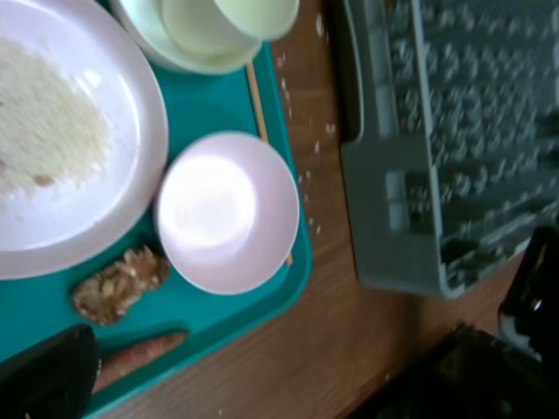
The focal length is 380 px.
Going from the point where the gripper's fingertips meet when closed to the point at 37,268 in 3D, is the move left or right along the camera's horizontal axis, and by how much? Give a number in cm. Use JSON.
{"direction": "left", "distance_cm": 15.1}

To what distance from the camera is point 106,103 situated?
0.855ft

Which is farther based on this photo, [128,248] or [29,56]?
[128,248]

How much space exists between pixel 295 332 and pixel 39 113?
28.9 cm

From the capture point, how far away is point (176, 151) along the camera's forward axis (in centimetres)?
30.2

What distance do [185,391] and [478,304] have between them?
0.50m

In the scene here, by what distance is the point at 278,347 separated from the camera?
37.1 centimetres

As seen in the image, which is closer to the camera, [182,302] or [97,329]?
[97,329]

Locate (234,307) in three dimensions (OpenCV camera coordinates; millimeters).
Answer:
(-40, 88, 338)

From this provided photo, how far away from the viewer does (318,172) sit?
0.40 metres

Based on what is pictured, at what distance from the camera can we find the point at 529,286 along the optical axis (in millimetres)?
298

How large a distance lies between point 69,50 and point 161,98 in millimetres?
63

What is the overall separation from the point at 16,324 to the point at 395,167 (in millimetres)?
332

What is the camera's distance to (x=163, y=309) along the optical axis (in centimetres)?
29.9

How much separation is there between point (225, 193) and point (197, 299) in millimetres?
92

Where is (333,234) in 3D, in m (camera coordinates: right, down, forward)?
(0.059, 0.027, 0.412)

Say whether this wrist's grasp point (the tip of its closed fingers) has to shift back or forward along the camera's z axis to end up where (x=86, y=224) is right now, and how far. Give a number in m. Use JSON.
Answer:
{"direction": "forward", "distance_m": 0.165}

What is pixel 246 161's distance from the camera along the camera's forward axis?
0.32 metres

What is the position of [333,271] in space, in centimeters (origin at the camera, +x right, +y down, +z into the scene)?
(5.9, 6.8, 41.3)

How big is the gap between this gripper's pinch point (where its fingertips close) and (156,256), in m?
0.21

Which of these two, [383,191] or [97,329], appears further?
[383,191]

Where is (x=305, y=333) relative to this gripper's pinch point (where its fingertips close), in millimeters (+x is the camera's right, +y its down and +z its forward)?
(28, 95, 296)

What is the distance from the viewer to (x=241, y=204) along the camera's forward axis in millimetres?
336

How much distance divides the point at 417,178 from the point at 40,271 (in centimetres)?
31.3

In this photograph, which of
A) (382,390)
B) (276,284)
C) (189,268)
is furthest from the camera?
(382,390)

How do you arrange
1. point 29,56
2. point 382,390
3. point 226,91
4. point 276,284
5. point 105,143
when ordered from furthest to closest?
point 382,390 > point 276,284 > point 226,91 > point 105,143 > point 29,56

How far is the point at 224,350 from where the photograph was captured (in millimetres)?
334
